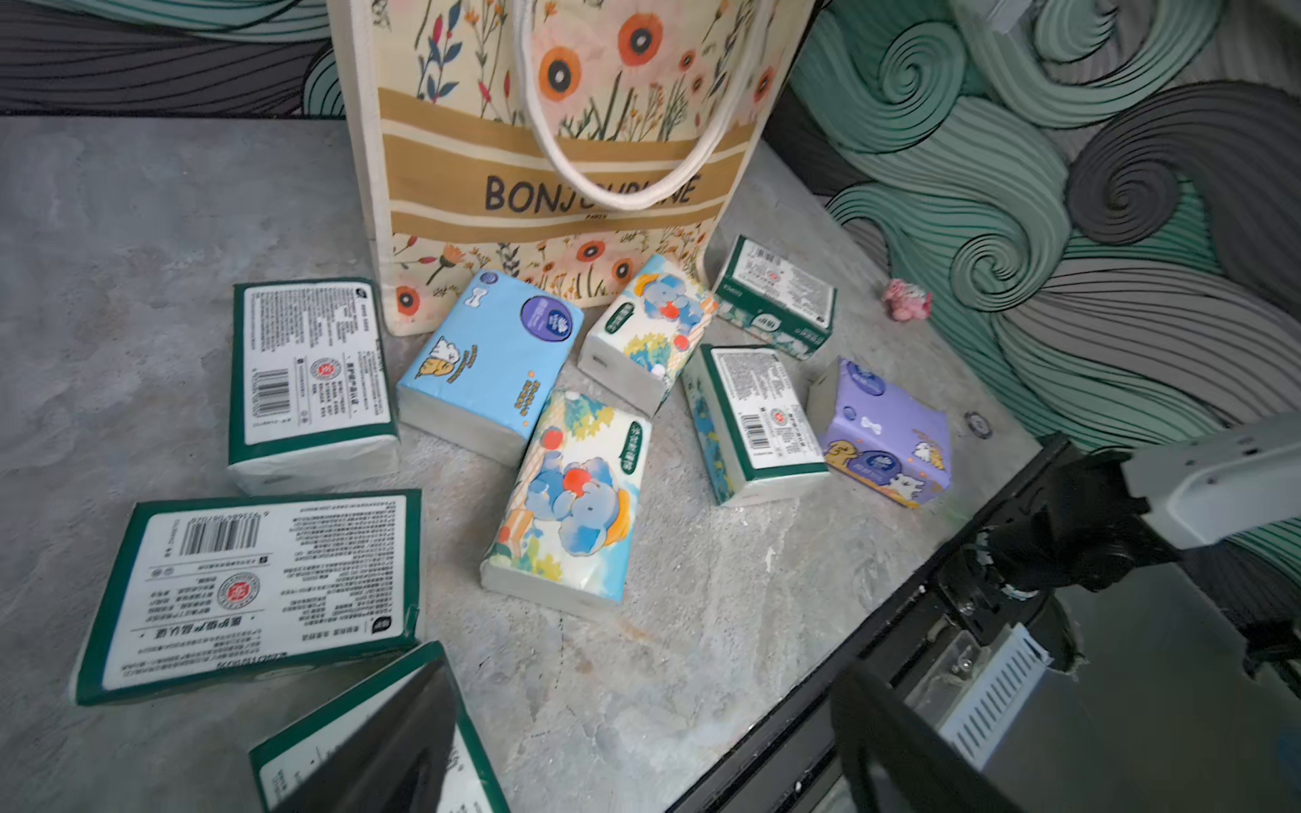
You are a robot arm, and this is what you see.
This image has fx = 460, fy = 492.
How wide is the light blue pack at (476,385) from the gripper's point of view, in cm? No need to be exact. 10 centimeters
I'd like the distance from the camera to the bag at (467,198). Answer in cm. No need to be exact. 34 centimeters
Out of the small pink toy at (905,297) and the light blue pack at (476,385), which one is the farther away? the small pink toy
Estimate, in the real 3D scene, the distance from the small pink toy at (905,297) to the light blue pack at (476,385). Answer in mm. 620 millimeters
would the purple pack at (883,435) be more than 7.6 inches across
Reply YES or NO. NO
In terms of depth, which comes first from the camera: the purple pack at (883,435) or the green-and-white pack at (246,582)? the green-and-white pack
